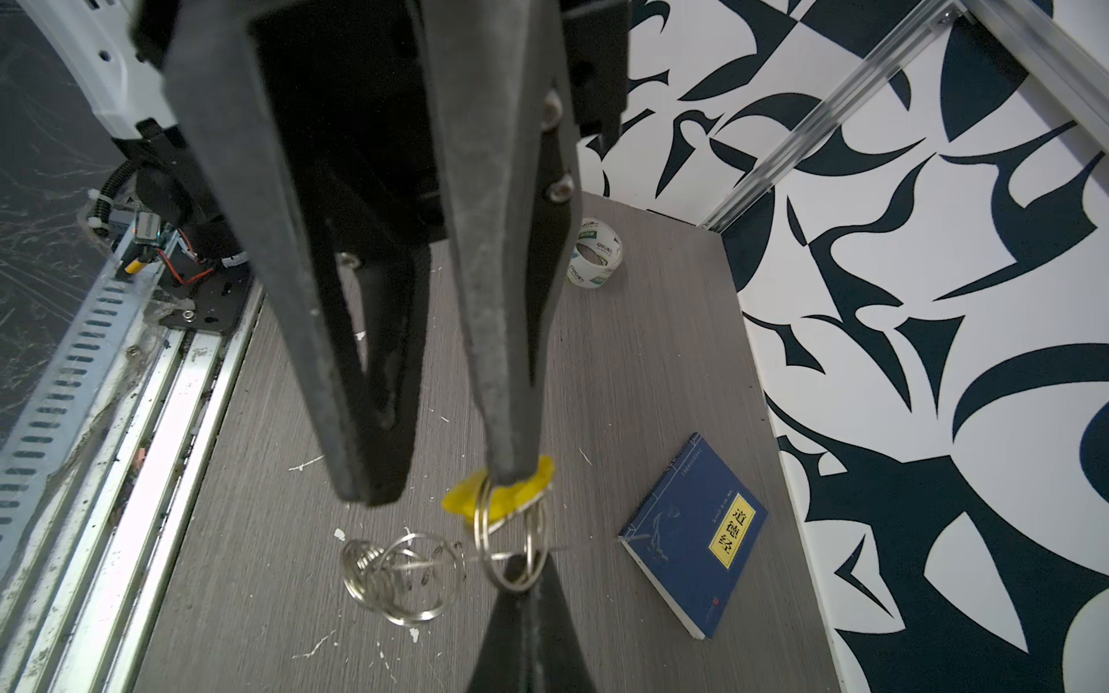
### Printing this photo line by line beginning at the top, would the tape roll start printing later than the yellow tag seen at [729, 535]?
no

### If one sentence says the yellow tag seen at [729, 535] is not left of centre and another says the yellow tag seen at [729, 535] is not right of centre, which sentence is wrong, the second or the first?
the second

